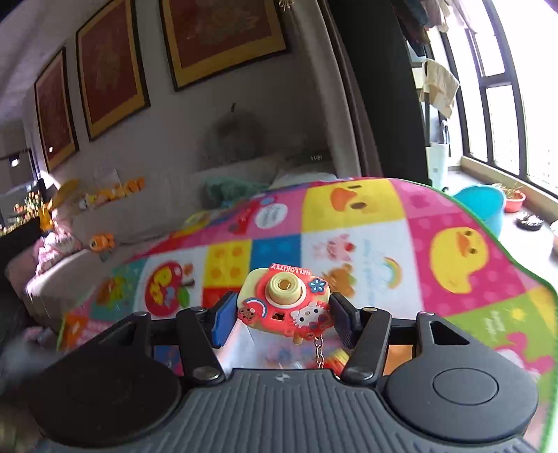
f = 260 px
Roughly how far is the colourful play mat @ (366,251) from the blue tub @ (484,206) in the actual scene? Approximately 82.6 cm.
From this vantage point, how far off is the colourful play mat @ (366,251)? Approximately 43.2 cm.
Check whether the distance from the camera to point (170,160) is below 59 cm. Write 1 for yes and 0 for no. 0
With the blue tub @ (484,206) as zero, what's the depth of point (127,248)? Approximately 54.2 cm.
